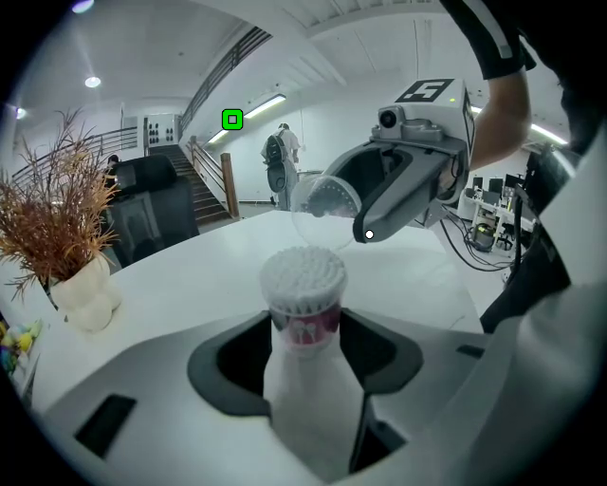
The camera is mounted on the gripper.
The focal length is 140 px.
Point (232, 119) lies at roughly 2834 mm from the camera.
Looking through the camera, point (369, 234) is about 85 mm away.
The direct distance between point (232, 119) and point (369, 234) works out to 4677 mm.
